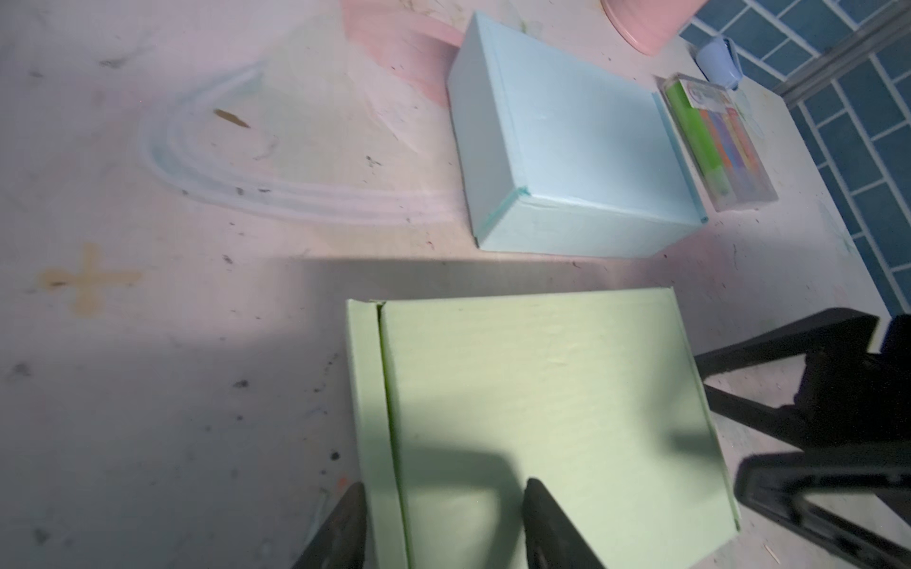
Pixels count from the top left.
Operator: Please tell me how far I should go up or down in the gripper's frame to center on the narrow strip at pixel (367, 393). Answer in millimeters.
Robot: 29 millimetres up
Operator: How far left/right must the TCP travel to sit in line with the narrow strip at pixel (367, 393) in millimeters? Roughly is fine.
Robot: 20 millimetres left
